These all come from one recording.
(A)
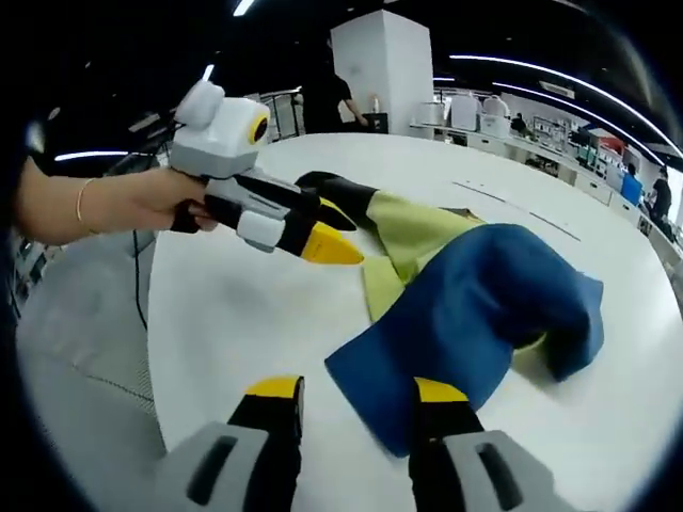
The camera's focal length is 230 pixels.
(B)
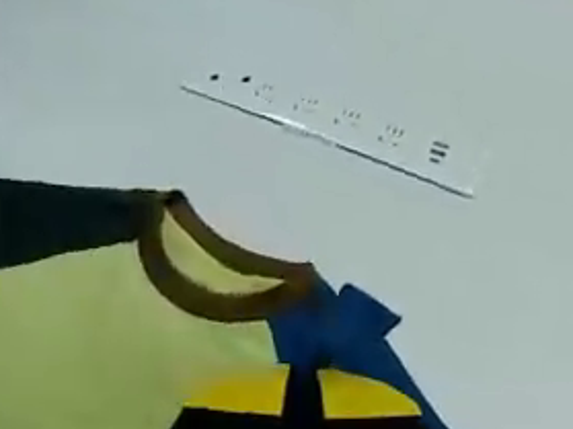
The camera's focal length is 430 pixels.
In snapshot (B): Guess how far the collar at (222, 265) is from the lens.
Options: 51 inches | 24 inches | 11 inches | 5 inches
11 inches
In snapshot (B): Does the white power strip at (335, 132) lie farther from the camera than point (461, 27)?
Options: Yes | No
No
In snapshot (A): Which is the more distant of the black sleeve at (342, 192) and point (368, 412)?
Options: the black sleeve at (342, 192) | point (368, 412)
the black sleeve at (342, 192)
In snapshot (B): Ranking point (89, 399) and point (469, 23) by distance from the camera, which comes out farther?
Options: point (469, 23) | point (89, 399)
point (469, 23)
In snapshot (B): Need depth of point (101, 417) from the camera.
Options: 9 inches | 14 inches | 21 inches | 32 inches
9 inches
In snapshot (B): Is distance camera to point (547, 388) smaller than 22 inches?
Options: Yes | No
Yes
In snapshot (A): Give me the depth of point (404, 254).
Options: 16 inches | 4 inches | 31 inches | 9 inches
9 inches
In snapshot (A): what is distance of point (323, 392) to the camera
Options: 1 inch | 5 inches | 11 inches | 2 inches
5 inches
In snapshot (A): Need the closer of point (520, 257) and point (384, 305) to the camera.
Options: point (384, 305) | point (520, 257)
point (520, 257)
